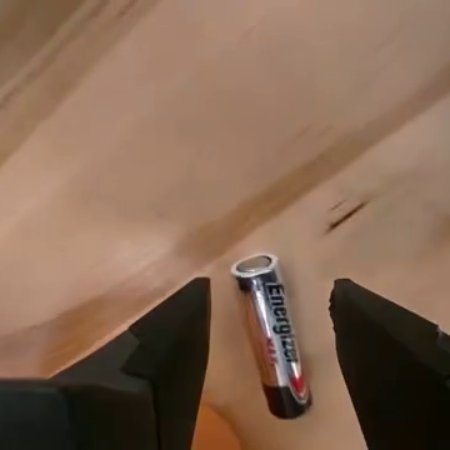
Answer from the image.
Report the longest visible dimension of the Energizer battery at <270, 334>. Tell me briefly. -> close to 1.9 inches
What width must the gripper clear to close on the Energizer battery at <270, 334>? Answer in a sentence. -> That'd be about 0.5 inches.
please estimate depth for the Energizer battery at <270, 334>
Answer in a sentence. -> Its depth is about 4.5 inches.
